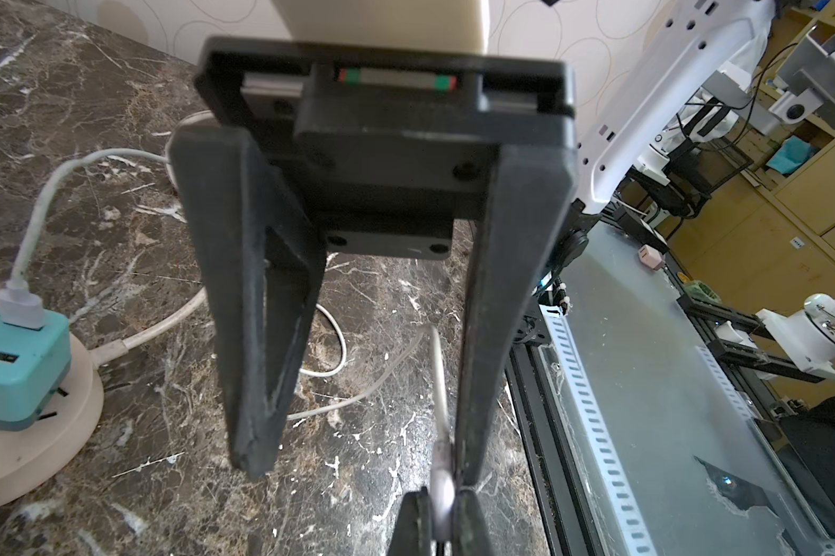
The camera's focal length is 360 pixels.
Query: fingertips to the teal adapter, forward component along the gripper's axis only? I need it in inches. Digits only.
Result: 2.8
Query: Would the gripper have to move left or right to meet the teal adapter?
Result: left
